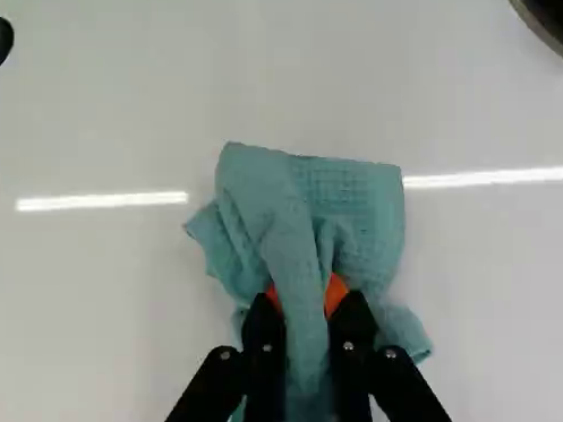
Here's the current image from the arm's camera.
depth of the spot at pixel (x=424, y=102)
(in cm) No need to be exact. About 24cm.
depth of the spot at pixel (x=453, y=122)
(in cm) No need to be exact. About 23cm.
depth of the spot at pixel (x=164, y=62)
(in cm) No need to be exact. About 28cm.
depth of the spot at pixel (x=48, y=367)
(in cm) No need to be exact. About 20cm.
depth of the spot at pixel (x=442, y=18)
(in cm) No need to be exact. About 27cm.
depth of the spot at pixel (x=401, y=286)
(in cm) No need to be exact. About 19cm.
